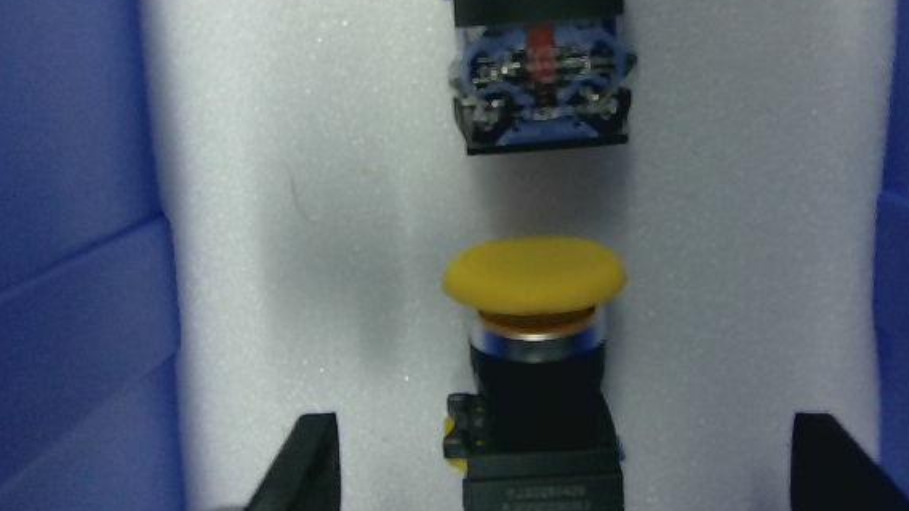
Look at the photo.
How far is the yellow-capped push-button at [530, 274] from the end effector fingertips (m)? about 0.036 m
